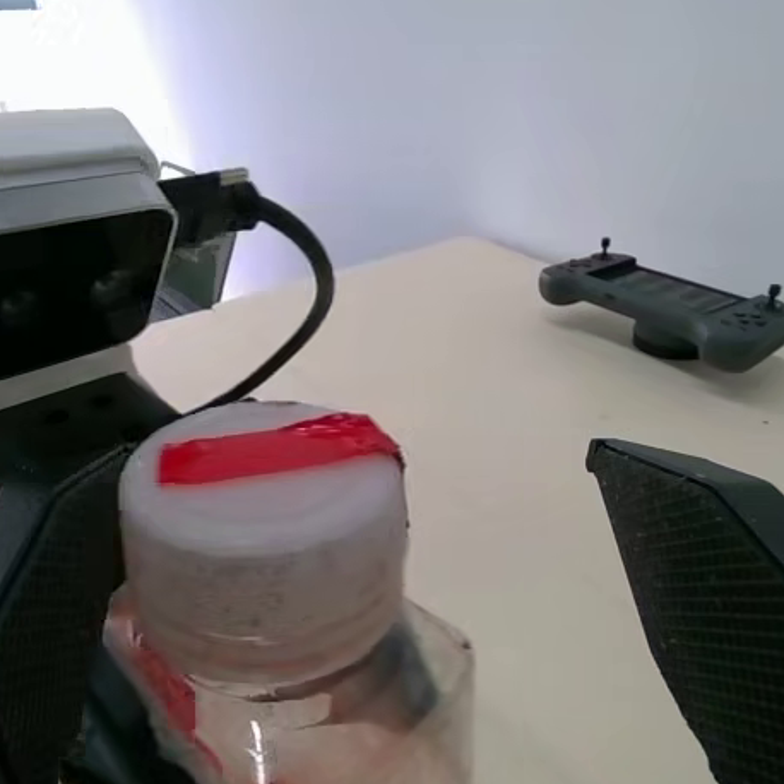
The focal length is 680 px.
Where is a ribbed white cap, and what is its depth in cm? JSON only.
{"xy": [267, 579], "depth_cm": 8.1}
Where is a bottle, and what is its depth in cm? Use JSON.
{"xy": [298, 687], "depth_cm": 8.9}
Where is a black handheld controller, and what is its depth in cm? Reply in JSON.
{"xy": [687, 322], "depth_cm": 53.0}
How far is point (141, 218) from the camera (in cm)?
12.8
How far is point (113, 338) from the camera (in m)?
0.15
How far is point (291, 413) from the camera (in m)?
0.10
